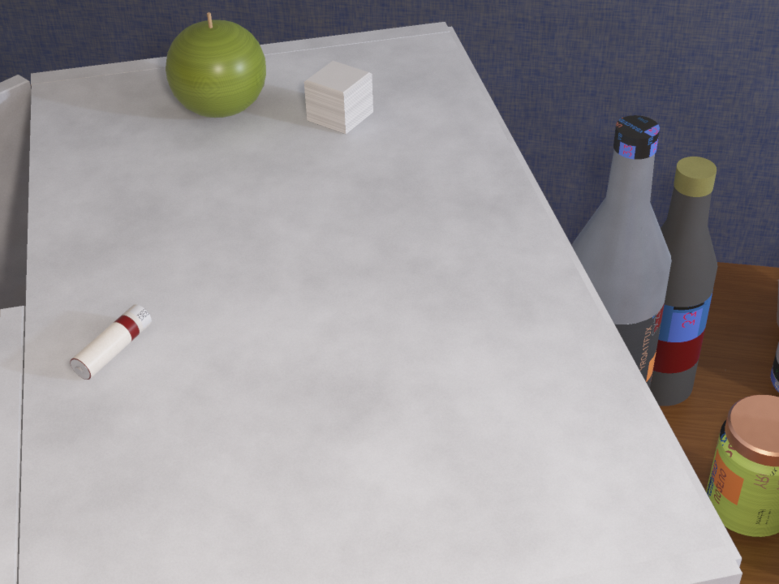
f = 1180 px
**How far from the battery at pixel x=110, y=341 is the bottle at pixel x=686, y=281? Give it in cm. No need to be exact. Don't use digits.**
Fifty centimetres.

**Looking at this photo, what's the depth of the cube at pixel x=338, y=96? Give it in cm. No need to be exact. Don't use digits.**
Seventy-eight centimetres.

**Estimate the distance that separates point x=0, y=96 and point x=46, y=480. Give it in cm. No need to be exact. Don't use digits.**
Thirty-eight centimetres.

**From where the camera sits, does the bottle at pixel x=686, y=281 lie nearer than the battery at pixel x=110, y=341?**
No.

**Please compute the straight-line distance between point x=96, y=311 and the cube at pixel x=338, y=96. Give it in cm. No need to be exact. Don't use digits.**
Twenty-two centimetres.

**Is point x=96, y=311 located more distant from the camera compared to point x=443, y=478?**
Yes.

